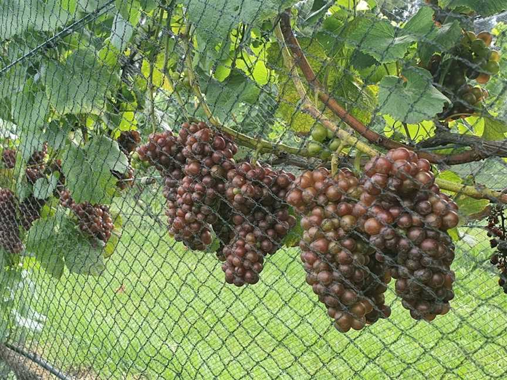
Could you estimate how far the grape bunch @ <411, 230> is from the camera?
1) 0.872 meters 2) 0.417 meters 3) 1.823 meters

1

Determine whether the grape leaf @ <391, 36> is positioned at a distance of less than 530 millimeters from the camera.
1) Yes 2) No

2

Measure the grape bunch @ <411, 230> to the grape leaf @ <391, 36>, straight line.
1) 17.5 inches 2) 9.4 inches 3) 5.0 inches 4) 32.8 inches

2

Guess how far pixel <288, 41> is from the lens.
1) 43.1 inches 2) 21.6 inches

1

